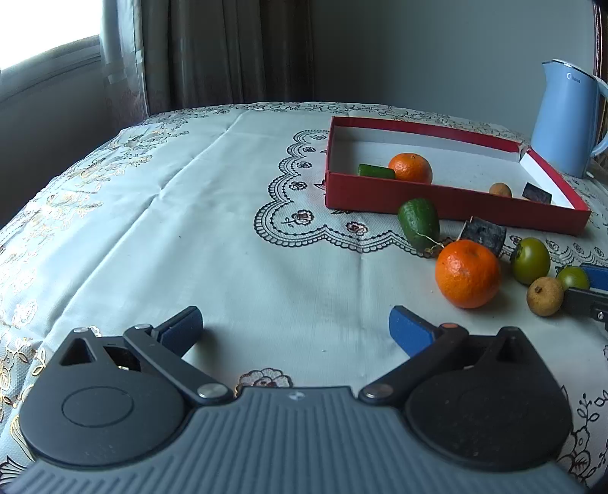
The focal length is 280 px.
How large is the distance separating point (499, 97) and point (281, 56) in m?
0.934

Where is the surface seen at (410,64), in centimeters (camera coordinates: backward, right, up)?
(-94.7, 47.5, 73.7)

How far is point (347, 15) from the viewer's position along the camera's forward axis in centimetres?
93.5

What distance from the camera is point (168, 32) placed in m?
0.556

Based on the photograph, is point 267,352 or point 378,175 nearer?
point 267,352

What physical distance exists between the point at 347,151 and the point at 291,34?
3.409ft

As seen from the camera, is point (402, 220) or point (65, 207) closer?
point (402, 220)

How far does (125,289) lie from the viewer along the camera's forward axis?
0.172 m

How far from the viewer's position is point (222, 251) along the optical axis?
20.3cm

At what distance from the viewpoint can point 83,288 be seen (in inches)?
6.71

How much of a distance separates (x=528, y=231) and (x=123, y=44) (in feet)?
3.005

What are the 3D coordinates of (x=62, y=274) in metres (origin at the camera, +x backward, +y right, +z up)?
(-0.181, -0.201, -0.028)

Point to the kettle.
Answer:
(566, 118)

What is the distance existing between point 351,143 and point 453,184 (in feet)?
0.490

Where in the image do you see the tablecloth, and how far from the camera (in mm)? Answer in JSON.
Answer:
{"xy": [190, 228], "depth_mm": 226}

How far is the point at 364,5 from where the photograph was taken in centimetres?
86.9

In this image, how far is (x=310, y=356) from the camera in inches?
5.42

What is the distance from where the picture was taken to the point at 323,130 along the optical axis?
42.3 centimetres
